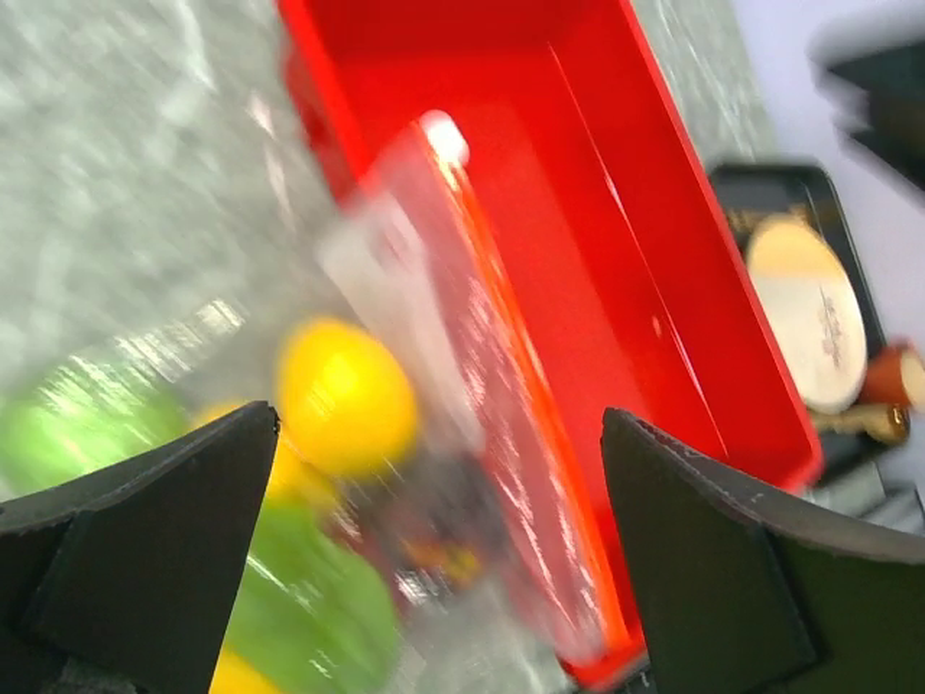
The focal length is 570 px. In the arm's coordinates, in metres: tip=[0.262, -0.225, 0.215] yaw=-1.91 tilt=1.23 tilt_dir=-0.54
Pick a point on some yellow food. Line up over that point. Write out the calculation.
Yellow food: at (349, 405)
Spot straight below the gripper: (297, 461)
Gap right in the image: about 0.017 m
Gap up in the image: about 0.026 m
Image right, in the arm's axes = (cos(yaw), sin(yaw)) = (cos(-1.91), sin(-1.91)) = (-0.333, -0.943)
Image up, in the arm's axes = (-sin(yaw), cos(yaw)) = (0.943, -0.333)
Move = gap right * image right + gap up * image up = 0.017 * (-0.333, -0.943) + 0.026 * (0.943, -0.333) = (0.019, -0.025) m
Goal = tip + move = (0.262, -0.225) + (0.019, -0.025) = (0.281, -0.250) m
Distance to move = sqrt(0.019^2 + (-0.025)^2) = 0.031 m
Lined up already (within 0.02 m)? 0.031 >= 0.02, so no
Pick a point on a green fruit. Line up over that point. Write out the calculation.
Green fruit: at (312, 625)
Spot straight below the gripper: (297, 461)
Gap right in the image: about 0.005 m
Gap up in the image: about -0.067 m
Image right, in the arm's axes = (cos(yaw), sin(yaw)) = (cos(-1.91), sin(-1.91)) = (-0.333, -0.943)
Image up, in the arm's axes = (-sin(yaw), cos(yaw)) = (0.943, -0.333)
Move = gap right * image right + gap up * image up = 0.005 * (-0.333, -0.943) + (-0.067) * (0.943, -0.333) = (-0.065, 0.018) m
Goal = tip + move = (0.262, -0.225) + (-0.065, 0.018) = (0.197, -0.207) m
Distance to move = sqrt((-0.065)^2 + 0.018^2) = 0.067 m
Lined up already (within 0.02 m)? 0.067 >= 0.02, so no
